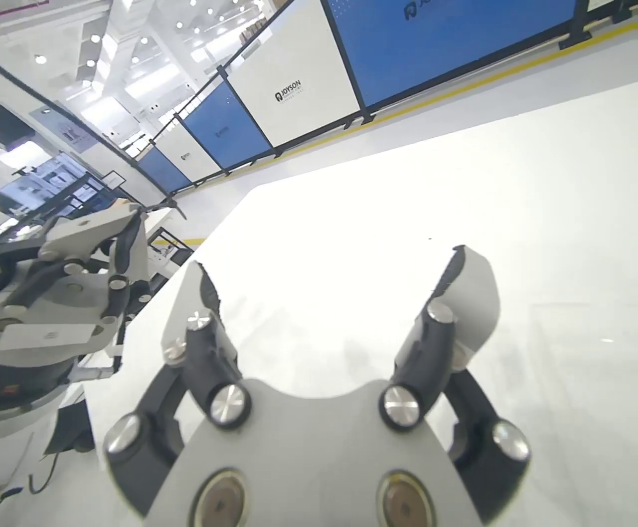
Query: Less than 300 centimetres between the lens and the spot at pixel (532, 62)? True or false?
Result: true
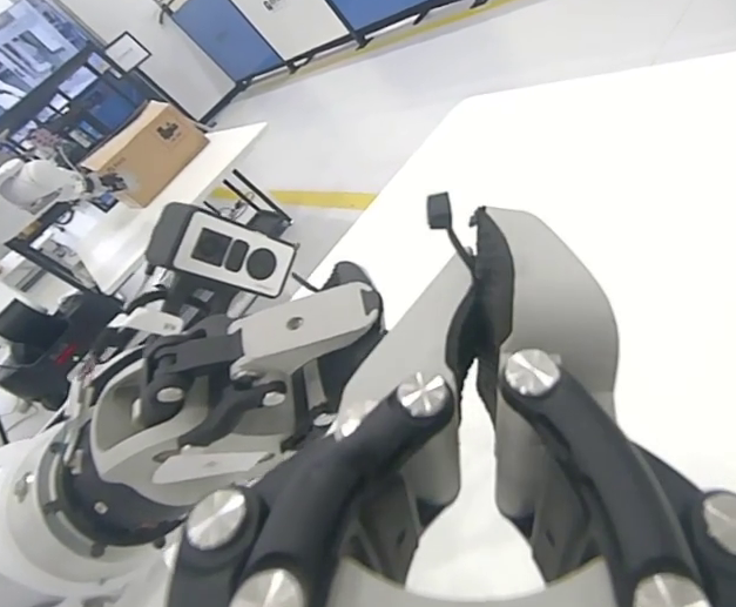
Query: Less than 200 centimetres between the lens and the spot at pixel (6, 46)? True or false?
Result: false
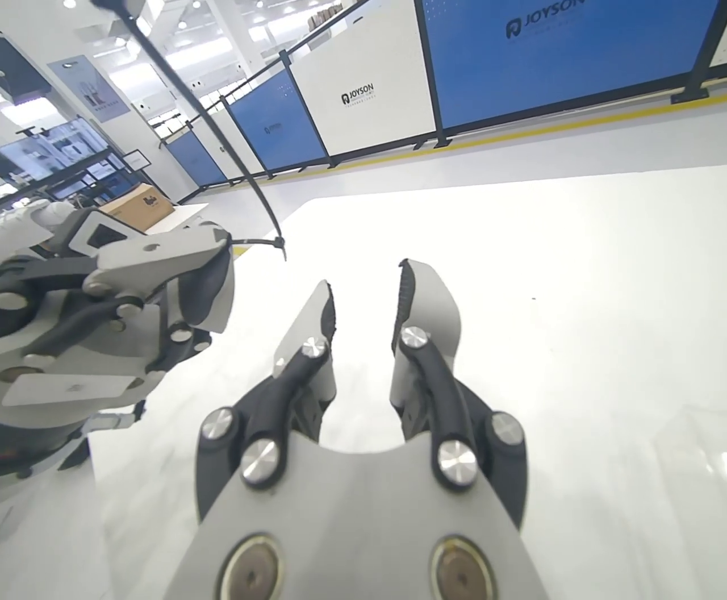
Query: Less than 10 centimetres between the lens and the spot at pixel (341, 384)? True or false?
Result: false
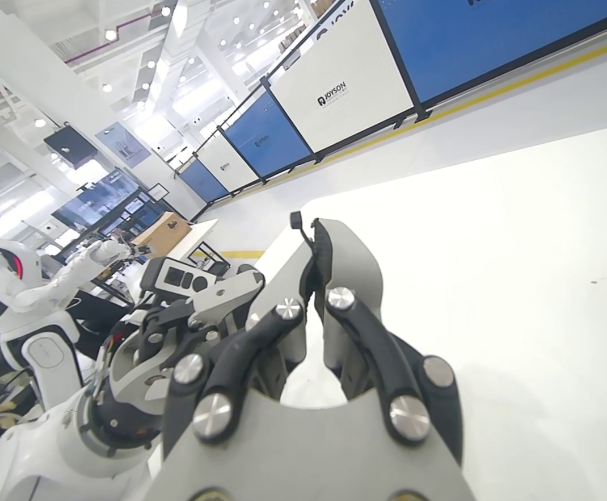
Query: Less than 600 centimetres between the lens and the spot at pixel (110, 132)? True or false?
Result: true
